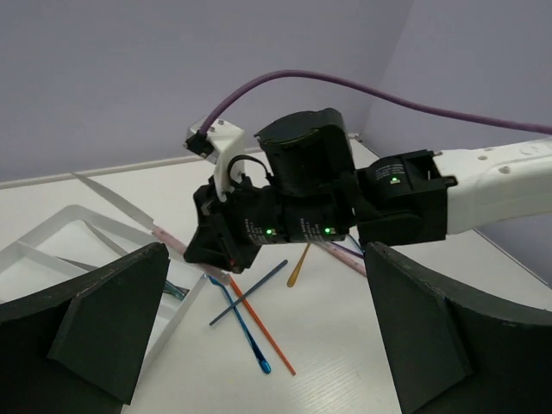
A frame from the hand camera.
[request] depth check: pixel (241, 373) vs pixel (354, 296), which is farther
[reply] Pixel (354, 296).
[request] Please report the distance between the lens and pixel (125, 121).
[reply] Approx. 0.692 m.
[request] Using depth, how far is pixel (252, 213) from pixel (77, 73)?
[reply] Approx. 0.487 m.
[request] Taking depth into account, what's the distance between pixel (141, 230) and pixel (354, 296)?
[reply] Approx. 0.387 m.
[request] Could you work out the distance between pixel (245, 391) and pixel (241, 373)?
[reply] Approx. 0.022 m.
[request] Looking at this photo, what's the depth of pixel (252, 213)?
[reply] Approx. 0.327 m.
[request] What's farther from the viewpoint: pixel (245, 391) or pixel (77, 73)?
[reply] Pixel (77, 73).
